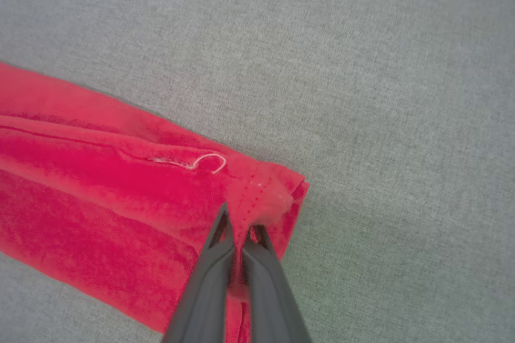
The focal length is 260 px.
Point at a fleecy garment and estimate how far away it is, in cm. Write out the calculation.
Pixel: (64, 175)
Edge pixels: (41, 271), (110, 97)
Span in the image = sqrt((110 - 41)^2 + (271 - 97)^2) = 187 px
Physical span ≈ 11.8 cm
Distance = focal length * physical span / span in the image = 260 * 11.8 / 187 = 16.4 cm
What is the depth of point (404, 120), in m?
0.169
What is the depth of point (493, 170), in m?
0.159
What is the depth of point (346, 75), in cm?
17.8
